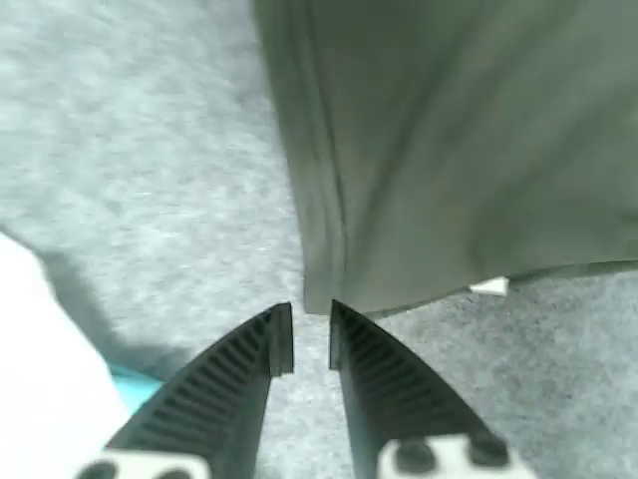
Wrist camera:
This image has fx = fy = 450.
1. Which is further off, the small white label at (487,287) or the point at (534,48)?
the small white label at (487,287)
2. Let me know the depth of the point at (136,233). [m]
around 0.193 meters
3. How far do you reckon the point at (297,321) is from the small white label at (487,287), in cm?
around 8.5 centimeters
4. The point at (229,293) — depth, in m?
around 0.200 meters
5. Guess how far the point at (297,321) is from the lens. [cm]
around 20.4 centimeters
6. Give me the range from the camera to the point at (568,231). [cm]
around 18.7 centimeters
